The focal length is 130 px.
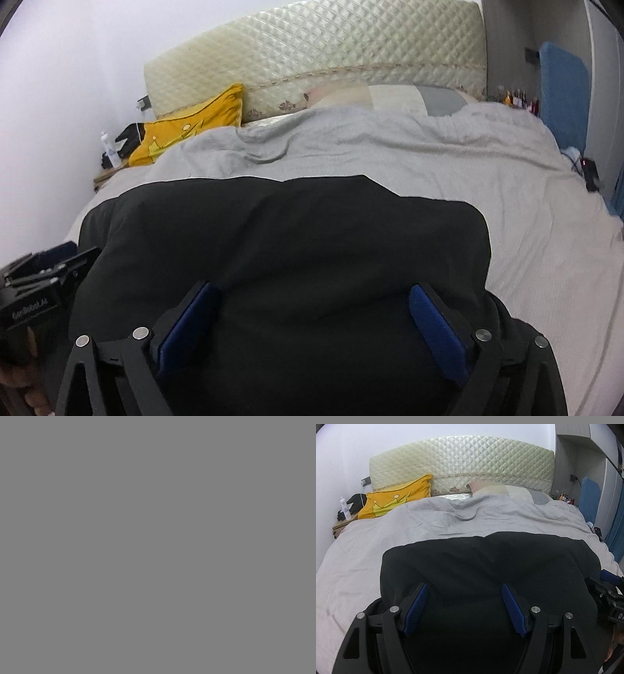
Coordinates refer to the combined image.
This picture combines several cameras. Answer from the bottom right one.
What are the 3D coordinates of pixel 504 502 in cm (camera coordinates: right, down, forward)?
(17.1, -22.9, 57.5)

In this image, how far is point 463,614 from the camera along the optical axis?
0.323ft

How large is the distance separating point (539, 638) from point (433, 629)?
0.08m

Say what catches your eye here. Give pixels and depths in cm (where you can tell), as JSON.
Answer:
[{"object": "bedside table", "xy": [340, 524]}, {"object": "yellow cushion", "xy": [398, 498], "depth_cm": 69.3}, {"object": "quilted cream headboard", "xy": [462, 461], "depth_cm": 78.3}, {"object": "grey bedspread", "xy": [363, 555], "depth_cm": 35.7}, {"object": "large black garment", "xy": [486, 563], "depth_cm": 13.6}, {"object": "spray bottle", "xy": [345, 508]}]

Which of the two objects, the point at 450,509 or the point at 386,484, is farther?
the point at 386,484

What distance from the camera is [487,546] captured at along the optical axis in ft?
0.49

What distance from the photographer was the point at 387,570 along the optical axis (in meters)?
0.13

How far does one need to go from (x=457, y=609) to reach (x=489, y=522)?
47.0cm

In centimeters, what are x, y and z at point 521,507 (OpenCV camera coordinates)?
(25.3, -20.7, 56.5)

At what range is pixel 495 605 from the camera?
105 millimetres

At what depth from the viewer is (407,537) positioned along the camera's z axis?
16.37 inches

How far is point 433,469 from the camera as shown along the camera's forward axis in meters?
0.79

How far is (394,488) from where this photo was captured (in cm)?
76.1

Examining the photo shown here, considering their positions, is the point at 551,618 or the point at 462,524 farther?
the point at 462,524

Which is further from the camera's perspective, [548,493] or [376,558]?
[548,493]

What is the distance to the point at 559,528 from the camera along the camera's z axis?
49.4cm

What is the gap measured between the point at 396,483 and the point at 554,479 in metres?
1.43

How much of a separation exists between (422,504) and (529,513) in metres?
0.50
